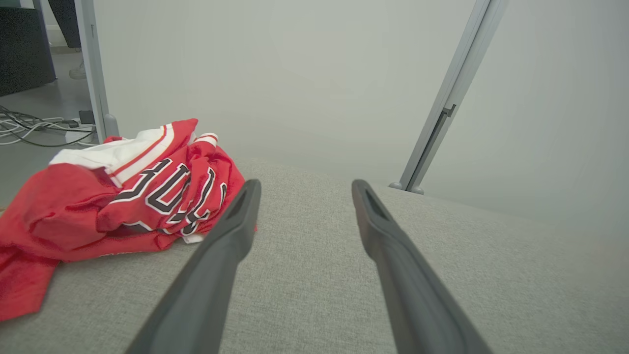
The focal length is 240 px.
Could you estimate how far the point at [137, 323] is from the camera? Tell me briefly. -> Around 176 millimetres.
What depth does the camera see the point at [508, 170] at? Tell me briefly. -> Looks like 691 millimetres.
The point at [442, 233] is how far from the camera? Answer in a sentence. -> That's 346 millimetres.
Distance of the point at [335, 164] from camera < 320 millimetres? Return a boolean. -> False
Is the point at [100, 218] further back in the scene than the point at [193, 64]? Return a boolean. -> False
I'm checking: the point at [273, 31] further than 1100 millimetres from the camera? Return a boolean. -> False
